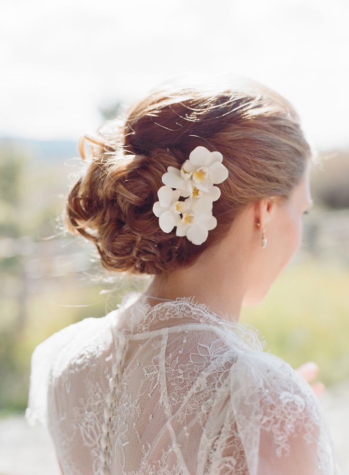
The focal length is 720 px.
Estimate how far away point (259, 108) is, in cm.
78.0
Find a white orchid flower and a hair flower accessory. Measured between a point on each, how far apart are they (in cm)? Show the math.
White orchid flower: at (197, 219), depth ≈ 75.0 cm
Hair flower accessory: at (195, 194), depth ≈ 75.2 cm
Gap across the image ≈ 2.7 cm
Depth gap = 75.2 − 75.0 = 0.2 cm
Total distance = √(gap across the image² + depth gap²) = √(2.7² + 0.2²) = 2.7 cm
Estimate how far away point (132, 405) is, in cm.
71.6
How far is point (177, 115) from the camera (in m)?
0.764
